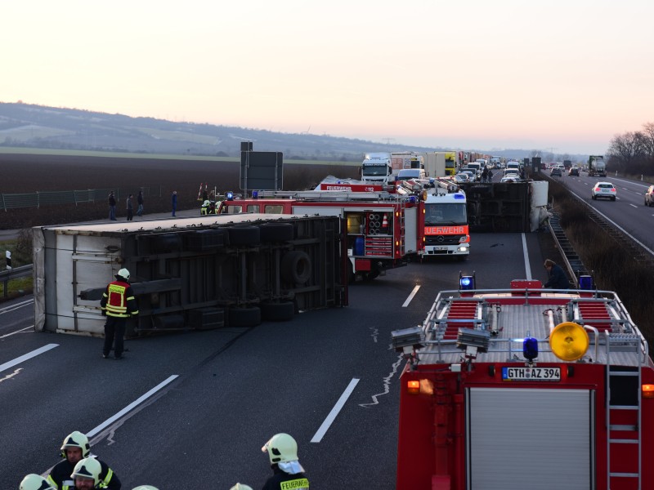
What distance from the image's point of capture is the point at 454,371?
262 inches

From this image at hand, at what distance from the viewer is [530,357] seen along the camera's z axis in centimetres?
648

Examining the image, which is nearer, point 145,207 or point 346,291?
point 346,291

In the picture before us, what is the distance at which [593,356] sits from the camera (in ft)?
22.2

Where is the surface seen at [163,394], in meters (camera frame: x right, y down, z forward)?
(-2.32, 2.12, 13.32)

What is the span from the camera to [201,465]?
403 inches

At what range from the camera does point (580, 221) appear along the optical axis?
127 ft

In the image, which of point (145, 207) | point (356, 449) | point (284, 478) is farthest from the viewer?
point (145, 207)

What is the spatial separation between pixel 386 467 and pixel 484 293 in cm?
227

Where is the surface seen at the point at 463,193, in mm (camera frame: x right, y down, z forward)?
(4702, -1793, 32500)

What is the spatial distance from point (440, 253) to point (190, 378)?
17.8 metres

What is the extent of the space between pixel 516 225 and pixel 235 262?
25.0 meters

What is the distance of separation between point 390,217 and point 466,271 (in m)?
4.64

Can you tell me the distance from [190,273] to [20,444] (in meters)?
7.38

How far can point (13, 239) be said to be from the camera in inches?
1447

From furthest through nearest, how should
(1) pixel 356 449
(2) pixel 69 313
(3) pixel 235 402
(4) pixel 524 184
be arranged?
(4) pixel 524 184 > (2) pixel 69 313 > (3) pixel 235 402 > (1) pixel 356 449

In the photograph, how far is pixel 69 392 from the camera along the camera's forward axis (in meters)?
13.4

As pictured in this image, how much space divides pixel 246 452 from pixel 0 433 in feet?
10.4

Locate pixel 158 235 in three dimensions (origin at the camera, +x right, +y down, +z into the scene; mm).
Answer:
(-3126, -174, 17422)

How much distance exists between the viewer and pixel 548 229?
41250 mm

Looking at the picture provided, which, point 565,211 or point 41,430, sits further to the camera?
point 565,211

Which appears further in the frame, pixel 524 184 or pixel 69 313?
pixel 524 184

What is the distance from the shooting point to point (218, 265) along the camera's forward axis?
734 inches
